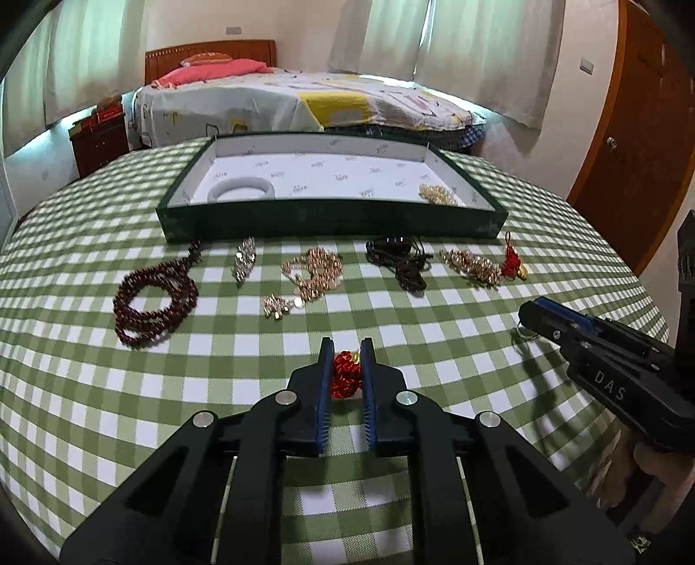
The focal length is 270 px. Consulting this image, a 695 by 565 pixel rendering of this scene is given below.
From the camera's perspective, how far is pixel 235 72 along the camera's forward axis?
1425mm

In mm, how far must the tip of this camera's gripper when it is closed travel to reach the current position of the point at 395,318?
50

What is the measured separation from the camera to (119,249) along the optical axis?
17.7 cm

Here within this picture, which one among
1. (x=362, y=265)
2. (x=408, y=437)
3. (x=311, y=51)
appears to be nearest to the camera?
(x=408, y=437)

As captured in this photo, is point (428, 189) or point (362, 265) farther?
point (428, 189)

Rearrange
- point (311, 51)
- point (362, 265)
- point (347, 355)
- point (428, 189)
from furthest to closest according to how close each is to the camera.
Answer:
point (311, 51), point (428, 189), point (362, 265), point (347, 355)

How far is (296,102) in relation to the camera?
461 mm

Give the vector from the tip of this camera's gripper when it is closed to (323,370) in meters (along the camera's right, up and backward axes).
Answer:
(-0.009, 0.002, 0.036)

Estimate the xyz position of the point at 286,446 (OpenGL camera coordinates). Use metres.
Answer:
(-0.018, -0.048, -0.065)

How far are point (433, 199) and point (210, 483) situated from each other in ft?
1.025

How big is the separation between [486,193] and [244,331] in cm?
28.3

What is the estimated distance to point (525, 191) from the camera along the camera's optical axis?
0.433 meters

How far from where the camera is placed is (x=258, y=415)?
70 mm

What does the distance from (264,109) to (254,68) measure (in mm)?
1727

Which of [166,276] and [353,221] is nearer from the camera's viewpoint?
[166,276]

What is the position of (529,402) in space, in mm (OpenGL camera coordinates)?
(118, -79, -130)

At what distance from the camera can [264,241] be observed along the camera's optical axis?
0.675 feet

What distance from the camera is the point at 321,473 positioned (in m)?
0.098

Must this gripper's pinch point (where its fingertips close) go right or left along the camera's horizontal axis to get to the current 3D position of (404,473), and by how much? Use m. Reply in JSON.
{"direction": "right", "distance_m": 0.027}

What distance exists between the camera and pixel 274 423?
67 millimetres

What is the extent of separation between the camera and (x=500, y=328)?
173 millimetres

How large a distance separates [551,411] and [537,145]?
1752 millimetres

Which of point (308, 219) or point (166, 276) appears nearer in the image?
point (166, 276)

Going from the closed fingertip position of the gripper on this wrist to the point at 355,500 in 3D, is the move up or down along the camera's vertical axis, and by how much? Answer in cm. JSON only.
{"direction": "down", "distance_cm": 6.4}

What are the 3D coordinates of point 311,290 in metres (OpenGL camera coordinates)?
(-0.024, -0.006, -0.176)

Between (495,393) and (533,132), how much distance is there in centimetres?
177.0

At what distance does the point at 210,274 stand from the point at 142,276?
0.056 meters
